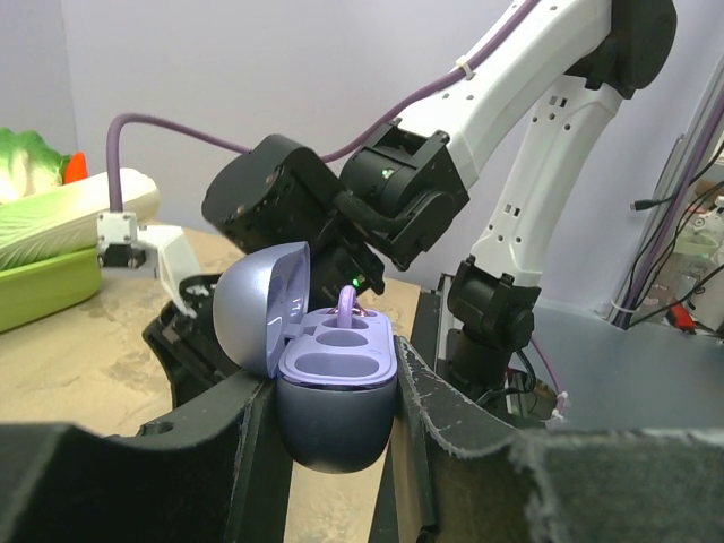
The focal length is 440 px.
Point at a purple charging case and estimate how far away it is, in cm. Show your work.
Pixel: (335, 373)
Edges: (254, 254), (381, 451)
Apparent size = √((381 − 254)² + (451 − 254)²) = 234 px
Real size ≈ 5.8 cm
Depth = focal length × real size ÷ apparent size = 440 × 5.8 ÷ 234 = 10.9 cm
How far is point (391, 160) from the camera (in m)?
0.304
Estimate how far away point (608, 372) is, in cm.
59.7
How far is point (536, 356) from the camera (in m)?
0.605
